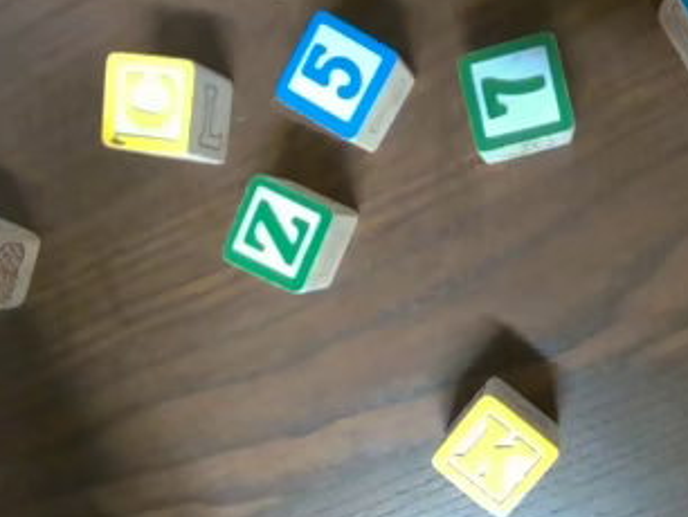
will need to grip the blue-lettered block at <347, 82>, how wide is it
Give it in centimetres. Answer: 3.8 cm.
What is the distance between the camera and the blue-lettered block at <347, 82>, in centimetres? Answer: 22.4 cm.
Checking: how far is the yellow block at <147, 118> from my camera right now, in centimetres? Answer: 23.3 cm.
